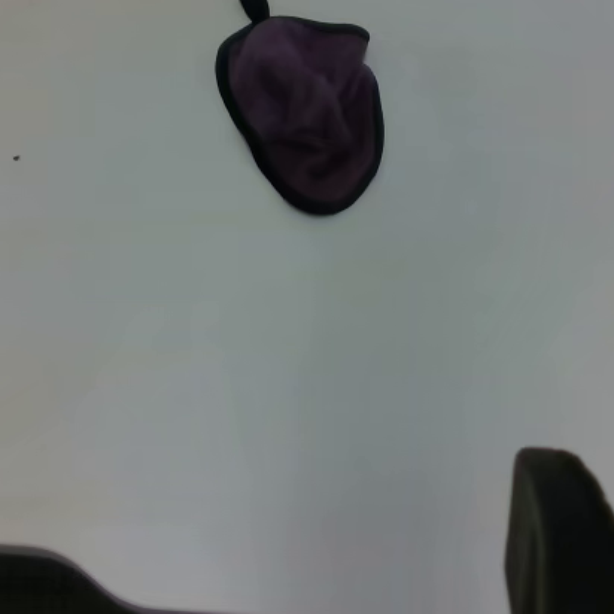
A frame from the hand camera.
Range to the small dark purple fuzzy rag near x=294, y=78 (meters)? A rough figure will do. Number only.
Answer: 0.60
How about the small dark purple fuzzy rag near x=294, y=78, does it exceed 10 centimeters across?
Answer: yep
